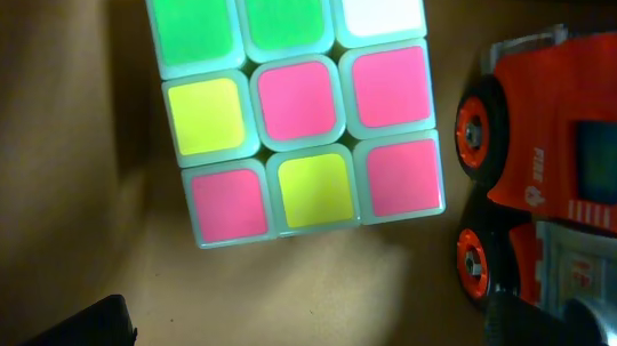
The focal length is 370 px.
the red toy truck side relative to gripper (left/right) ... Right.
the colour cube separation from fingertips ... 2 inches.
